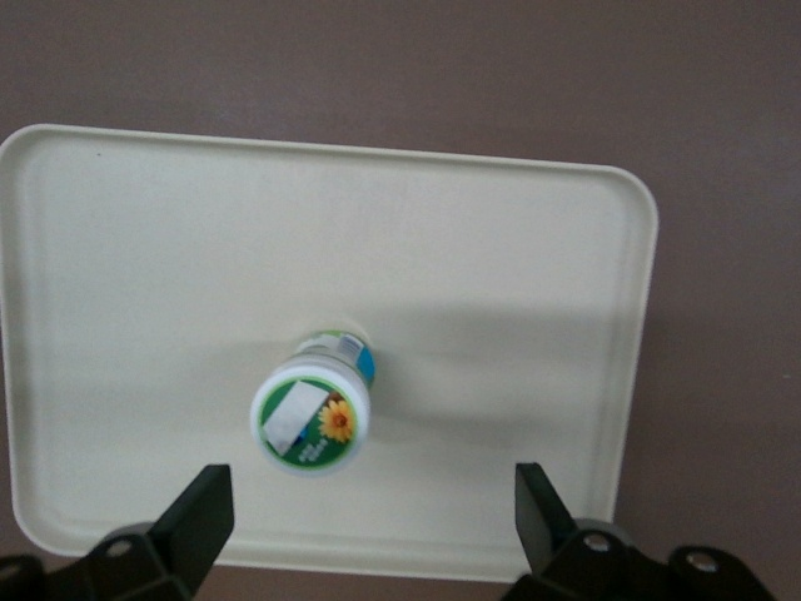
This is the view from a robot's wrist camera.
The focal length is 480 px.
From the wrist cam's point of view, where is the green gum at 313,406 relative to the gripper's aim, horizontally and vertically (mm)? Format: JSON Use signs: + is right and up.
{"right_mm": -29, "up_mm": 3}

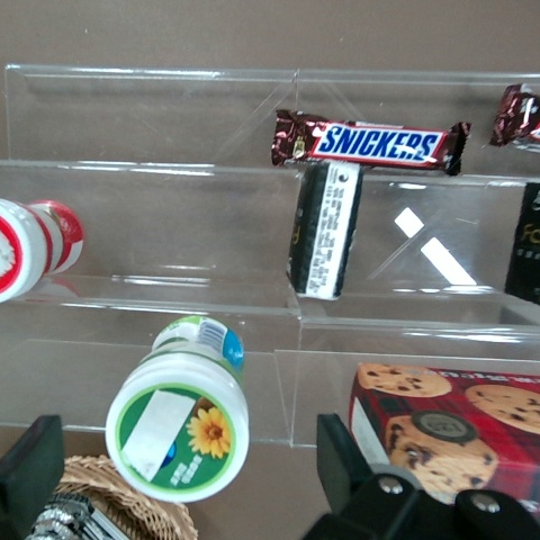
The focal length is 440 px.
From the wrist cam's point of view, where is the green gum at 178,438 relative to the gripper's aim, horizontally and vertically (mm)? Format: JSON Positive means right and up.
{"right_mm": -5, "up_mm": -9}

